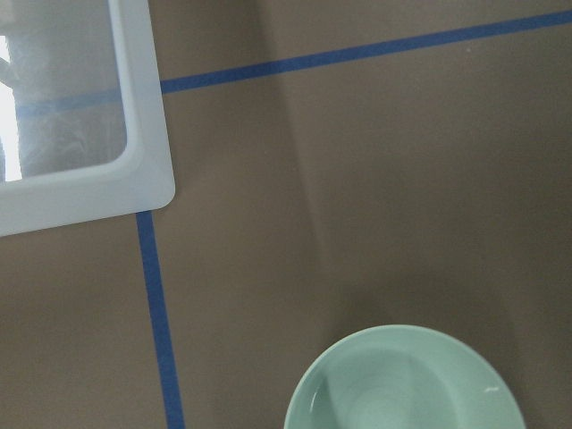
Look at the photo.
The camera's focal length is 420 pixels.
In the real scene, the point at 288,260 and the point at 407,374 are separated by 9.6cm, point to point.
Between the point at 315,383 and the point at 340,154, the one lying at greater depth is the point at 340,154.
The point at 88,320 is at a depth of 24.9cm.
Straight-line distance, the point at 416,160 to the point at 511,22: 12.8cm.
